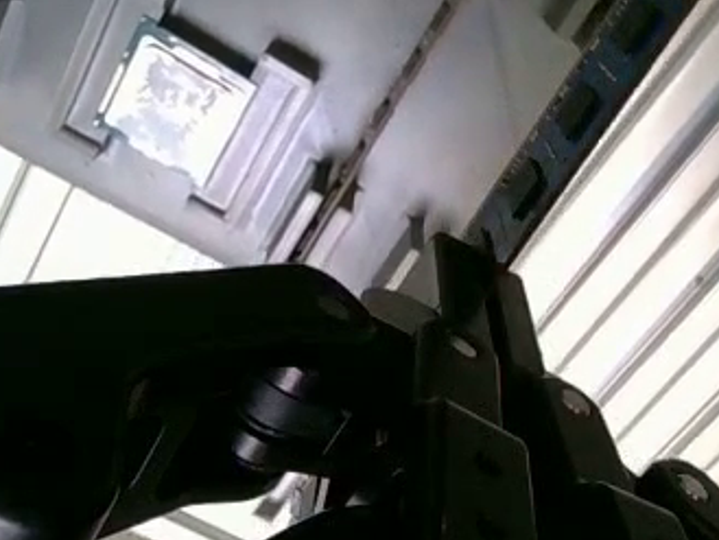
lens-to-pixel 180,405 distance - 94 mm
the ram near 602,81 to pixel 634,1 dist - 14 mm
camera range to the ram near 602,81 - 143 mm
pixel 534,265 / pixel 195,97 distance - 125 mm
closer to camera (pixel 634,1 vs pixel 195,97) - pixel 634,1
